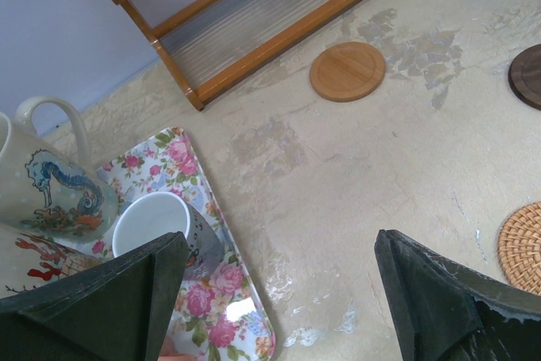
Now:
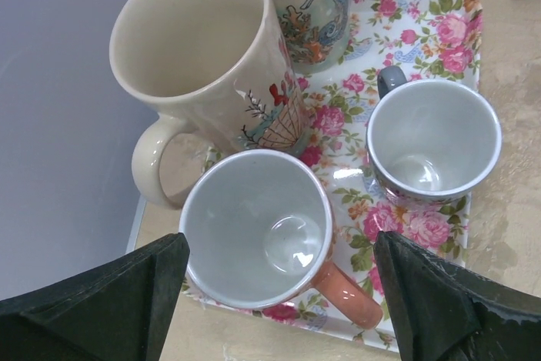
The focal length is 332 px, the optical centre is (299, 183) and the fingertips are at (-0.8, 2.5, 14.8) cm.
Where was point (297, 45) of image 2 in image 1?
[69, 226]
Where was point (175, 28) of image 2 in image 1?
out of view
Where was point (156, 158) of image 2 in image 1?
out of view
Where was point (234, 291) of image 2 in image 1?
out of view
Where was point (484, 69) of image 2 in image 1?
[208, 160]
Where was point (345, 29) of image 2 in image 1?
[103, 194]
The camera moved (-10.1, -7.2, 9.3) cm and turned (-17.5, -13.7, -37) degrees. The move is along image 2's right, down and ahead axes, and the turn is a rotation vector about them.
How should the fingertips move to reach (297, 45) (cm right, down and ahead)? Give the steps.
In image 1: (69, 226)
Lens distortion: small
Corrected for the turn = (69, 226) rotated by (17.5, 13.7, 37) degrees = (206, 15)
Disparity in x = 206 - 297 = -91 px
Pixels from centre = 206 - 299 = -93 px
Depth = (focal length * move right - pixels from centre * move ahead) / disparity = (332 * (-10.1) - (-93) * 9.3) / (-91) = (-3353.2 - (-864.9)) / (-91) = -2488.3 / (-91) = 27.3 cm
Right of the camera = (x - centre x) * depth / focal length = (297 - 299) * 27.3 / 332 = -0.2 cm
Down from the camera = (y - centre y) * depth / focal length = (45 - 183) * 27.3 / 332 = -11.3 cm
Offset = (right, down, depth) - fingertips = (-0.2, -11.3, 27.3) - (-0.8, 2.5, 14.8) = (0.6, -13.8, 12.5) cm
Between the fingers? no
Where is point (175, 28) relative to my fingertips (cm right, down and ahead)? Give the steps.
In image 1: out of view, so can't triangulate
Estimated depth: about 19.3 cm
Right of the camera = (x - centre x) * depth / focal length = (175 - 299) * 19.3 / 332 = -7.2 cm
Down from the camera = (y - centre y) * depth / focal length = (28 - 183) * 19.3 / 332 = -9.0 cm
Offset = (right, down, depth) - fingertips = (-7.2, -9.0, 19.3) - (-0.8, 2.5, 14.8) = (-6.4, -11.5, 4.5) cm
Between the fingers? no
